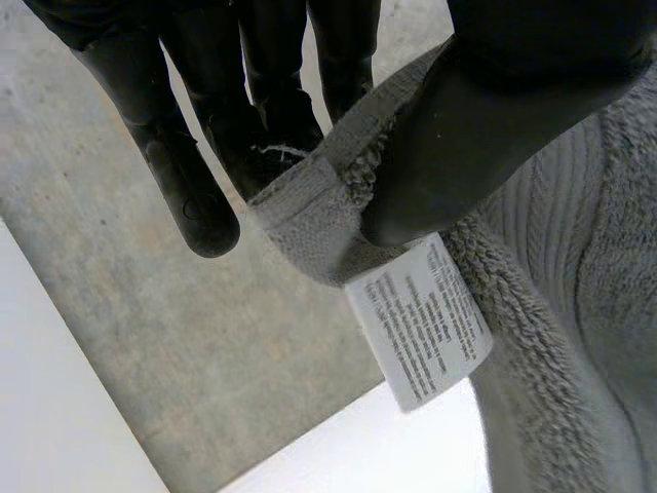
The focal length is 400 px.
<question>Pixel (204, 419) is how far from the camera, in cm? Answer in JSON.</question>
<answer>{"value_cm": 65.5}</answer>
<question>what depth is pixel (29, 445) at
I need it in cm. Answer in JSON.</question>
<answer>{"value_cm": 42.7}</answer>
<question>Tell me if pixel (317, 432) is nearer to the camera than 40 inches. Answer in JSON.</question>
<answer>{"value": true}</answer>
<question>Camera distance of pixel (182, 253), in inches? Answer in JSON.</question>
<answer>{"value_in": 25.9}</answer>
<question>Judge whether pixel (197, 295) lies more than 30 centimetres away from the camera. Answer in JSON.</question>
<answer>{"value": true}</answer>
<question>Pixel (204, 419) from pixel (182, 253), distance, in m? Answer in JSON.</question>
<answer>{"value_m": 0.275}</answer>
